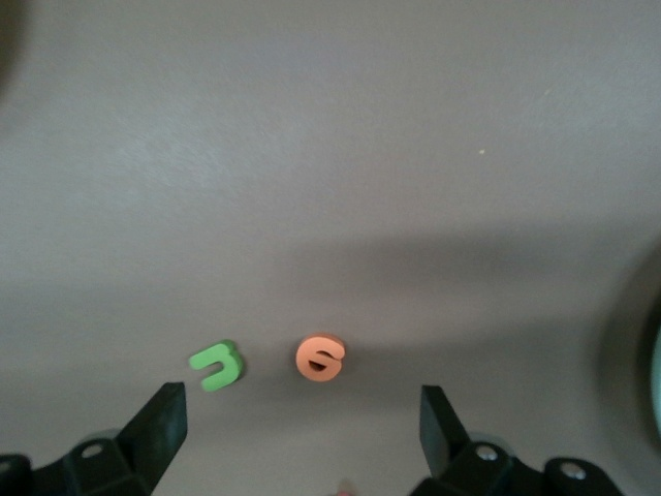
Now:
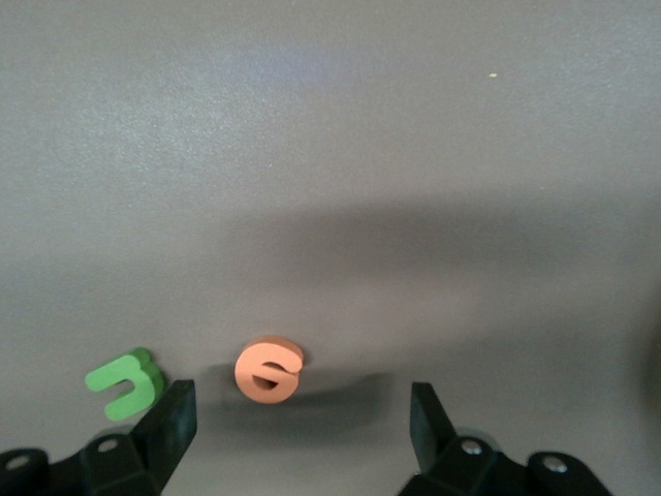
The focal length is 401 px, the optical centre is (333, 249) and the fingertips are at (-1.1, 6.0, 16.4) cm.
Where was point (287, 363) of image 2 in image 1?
[334, 352]
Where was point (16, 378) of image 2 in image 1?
[139, 359]
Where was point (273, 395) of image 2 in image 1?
[323, 375]
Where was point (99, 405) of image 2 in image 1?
[199, 379]
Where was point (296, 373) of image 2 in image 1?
[340, 359]
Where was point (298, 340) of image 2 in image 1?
[342, 335]
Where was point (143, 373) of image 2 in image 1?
[230, 357]
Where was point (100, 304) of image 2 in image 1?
[200, 307]
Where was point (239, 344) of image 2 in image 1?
[299, 337]
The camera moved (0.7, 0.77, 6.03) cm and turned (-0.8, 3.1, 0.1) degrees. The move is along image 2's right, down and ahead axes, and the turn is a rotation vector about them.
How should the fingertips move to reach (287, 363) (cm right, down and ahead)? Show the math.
Same point in image 1: (334, 352)
Lens distortion: small
Without the rotation = (334, 352) rotated by (0.8, -3.1, -0.1) degrees = (312, 346)
Shift in x = 312 - 287 = 25 px
Pixels from centre = 312 - 333 = -21 px
Depth = (focal length · move right - pixels from centre · move ahead) / shift = (401 · 0.7 - (-21) · 6.03) / 25 = (280.7 - (-126.63)) / 25 = 407.33 / 25 = 16.3 cm
Right of the camera = (x - centre x) · depth / focal length = (287 - 333) · 16.3 / 401 = -1.9 cm
Down from the camera = (y - centre y) · depth / focal length = (363 - 249) · 16.3 / 401 = 4.6 cm
From the fingertips = (right, down, depth) - fingertips = (-1.9, 4.6, 16.3) - (-1.1, 6.0, 16.4) = (-0.8, -1.4, -0.1) cm
If I closed now, would that point be between the fingertips? maybe
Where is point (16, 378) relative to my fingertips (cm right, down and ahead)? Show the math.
Same point in image 1: (139, 359)
Lens distortion: small
Without the rotation = (139, 359) rotated by (0.8, -3.1, -0.1) degrees = (112, 356)
Shift in x = 112 - 16 = 96 px
Pixels from centre = 112 - 333 = -221 px
Depth = (focal length · move right - pixels from centre · move ahead) / shift = (401 · 0.7 - (-221) · 6.03) / 96 = (280.7 - (-1332.63)) / 96 = 1613.33 / 96 = 16.8 cm
Right of the camera ≈ -13.5 cm
Down from the camera ≈ 5.5 cm
From the fingertips = (right, down, depth) - fingertips = (-13.5, 5.5, 16.8) - (-1.1, 6.0, 16.4) = (-12.4, -0.5, 0.4) cm
If I closed now, would that point be between the fingertips? no
